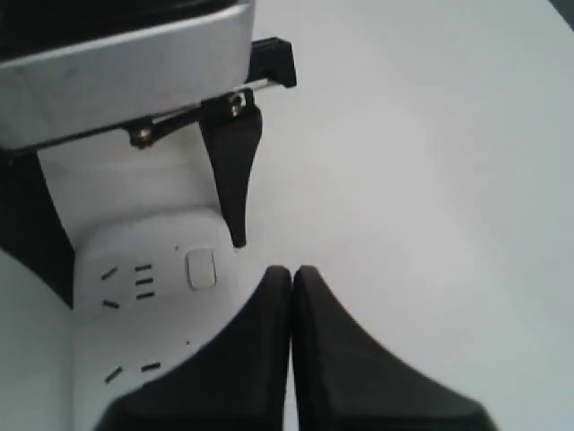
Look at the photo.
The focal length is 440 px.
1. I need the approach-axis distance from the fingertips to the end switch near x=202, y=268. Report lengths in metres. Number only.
0.081
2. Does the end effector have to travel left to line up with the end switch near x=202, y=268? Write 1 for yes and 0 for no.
1
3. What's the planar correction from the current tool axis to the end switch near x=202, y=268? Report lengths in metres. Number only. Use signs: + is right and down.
-0.040, 0.030
